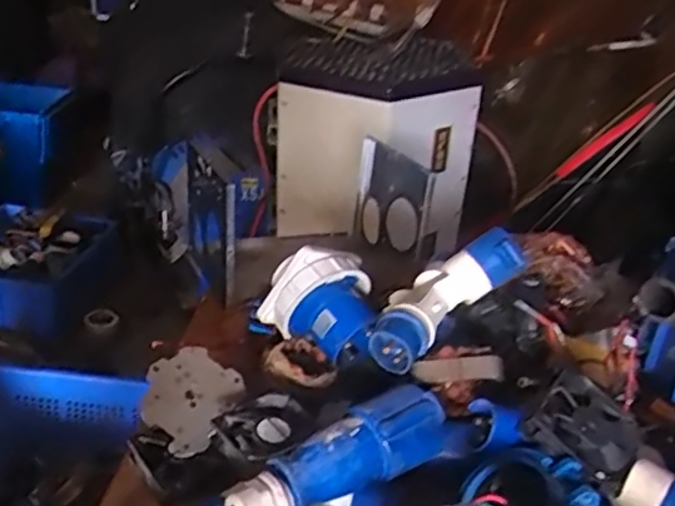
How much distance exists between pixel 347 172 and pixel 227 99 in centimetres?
64.1

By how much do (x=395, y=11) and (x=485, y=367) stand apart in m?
1.151

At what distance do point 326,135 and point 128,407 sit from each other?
702mm

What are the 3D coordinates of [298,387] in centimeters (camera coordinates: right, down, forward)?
(-3.9, 13.4, 69.2)

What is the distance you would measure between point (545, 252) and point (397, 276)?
8.70 inches

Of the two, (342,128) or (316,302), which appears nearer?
(316,302)

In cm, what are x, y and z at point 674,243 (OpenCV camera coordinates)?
(37.3, -1.1, 79.4)

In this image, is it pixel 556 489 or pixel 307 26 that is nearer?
pixel 556 489

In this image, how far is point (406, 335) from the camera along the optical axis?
636 millimetres

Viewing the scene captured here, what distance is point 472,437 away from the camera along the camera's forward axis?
0.572m

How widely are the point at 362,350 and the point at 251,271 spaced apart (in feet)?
1.412

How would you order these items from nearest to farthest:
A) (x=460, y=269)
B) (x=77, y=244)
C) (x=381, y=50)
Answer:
(x=460, y=269) < (x=381, y=50) < (x=77, y=244)

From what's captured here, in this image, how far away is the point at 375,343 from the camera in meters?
0.642

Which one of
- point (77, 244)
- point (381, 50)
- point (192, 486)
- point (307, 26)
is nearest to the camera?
point (192, 486)

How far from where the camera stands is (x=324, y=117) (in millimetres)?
1510

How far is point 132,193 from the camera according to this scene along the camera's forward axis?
2.261 m

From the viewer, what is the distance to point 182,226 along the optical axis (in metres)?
2.158

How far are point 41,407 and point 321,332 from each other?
824 mm

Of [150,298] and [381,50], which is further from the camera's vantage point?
[150,298]

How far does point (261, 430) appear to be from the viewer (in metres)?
0.598

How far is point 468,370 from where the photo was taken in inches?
24.19

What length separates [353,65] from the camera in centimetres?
163.4

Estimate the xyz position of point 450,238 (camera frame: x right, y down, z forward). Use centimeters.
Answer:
(28.5, -3.7, 178.6)
